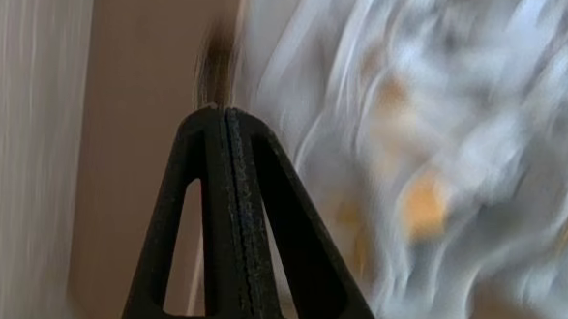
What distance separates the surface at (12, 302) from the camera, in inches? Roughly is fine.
11 in

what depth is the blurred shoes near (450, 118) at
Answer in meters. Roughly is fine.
0.28 m

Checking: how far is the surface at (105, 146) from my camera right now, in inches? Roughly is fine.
10 in

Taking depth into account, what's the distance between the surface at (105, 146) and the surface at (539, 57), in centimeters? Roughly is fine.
21 cm

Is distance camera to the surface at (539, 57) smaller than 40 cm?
yes

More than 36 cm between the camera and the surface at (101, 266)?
no

